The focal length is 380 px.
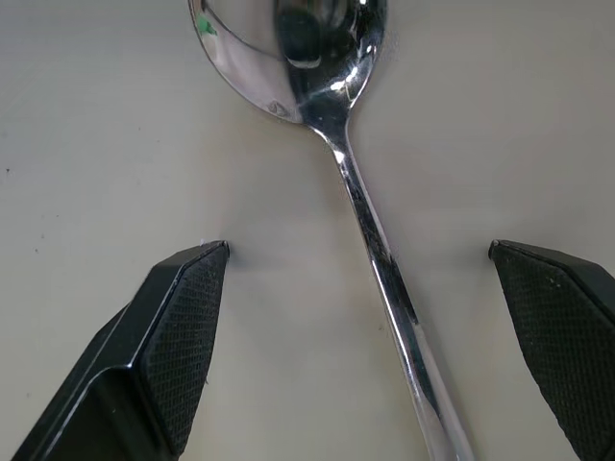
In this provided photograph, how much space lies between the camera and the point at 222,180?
0.102 meters

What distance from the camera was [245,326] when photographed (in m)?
0.106

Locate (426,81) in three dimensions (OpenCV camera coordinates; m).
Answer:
(0.032, -0.039, 0.100)

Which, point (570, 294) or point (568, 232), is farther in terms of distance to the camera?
point (568, 232)

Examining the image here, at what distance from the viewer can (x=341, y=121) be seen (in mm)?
98

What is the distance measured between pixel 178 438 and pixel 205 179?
62 millimetres

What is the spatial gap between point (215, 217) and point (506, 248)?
0.075 m

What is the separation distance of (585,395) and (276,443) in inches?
2.94

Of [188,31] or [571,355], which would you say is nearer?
[571,355]

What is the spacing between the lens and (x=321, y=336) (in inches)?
4.12

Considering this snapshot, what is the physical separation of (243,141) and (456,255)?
0.065 metres

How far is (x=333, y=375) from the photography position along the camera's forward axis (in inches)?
4.10

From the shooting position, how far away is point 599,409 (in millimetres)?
64

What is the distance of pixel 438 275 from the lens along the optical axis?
0.102m

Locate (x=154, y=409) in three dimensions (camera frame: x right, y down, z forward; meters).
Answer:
(-0.024, 0.029, 0.061)

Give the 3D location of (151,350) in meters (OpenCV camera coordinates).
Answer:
(-0.024, 0.019, 0.060)

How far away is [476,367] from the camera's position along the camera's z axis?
0.101 meters

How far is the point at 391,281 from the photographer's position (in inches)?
4.00

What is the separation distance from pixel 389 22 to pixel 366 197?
45 mm

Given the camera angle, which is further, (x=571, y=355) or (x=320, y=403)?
(x=320, y=403)
